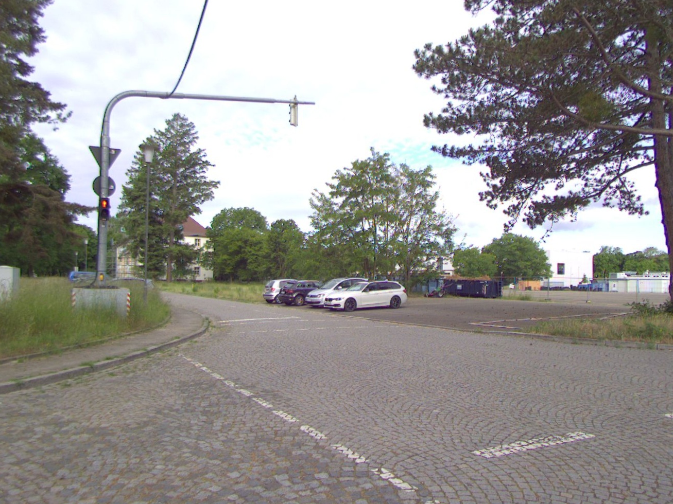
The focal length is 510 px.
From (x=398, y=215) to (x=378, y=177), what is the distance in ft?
12.7

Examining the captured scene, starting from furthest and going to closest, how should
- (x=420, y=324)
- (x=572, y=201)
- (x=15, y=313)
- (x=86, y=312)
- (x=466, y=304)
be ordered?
1. (x=466, y=304)
2. (x=572, y=201)
3. (x=420, y=324)
4. (x=86, y=312)
5. (x=15, y=313)

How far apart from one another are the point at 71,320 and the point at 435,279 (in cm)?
3473

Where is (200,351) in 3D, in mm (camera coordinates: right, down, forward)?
(-2721, 1916, 10036)

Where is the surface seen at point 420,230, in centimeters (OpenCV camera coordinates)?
(626, -152, 3771)

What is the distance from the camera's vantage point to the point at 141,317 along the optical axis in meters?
13.8

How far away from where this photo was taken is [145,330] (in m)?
12.9

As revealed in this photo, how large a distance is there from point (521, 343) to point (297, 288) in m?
19.2

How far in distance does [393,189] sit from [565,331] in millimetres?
25363

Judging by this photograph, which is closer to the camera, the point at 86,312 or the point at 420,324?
the point at 86,312

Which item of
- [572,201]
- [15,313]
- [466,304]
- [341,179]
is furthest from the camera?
[341,179]

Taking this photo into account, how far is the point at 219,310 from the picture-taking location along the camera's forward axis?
21.2 metres

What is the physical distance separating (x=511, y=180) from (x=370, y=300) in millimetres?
8694

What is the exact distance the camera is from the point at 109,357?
362 inches

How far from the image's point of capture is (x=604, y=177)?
20.8m

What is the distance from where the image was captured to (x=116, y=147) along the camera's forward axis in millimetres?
14396

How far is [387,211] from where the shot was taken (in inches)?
1355

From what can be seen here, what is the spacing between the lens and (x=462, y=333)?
13.4m

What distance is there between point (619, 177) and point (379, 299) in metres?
12.2

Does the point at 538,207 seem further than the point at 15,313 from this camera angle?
Yes

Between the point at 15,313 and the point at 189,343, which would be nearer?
the point at 15,313

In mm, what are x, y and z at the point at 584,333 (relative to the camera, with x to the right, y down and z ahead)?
(6582, 2069, 13454)

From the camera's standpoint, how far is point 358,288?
83.4 feet
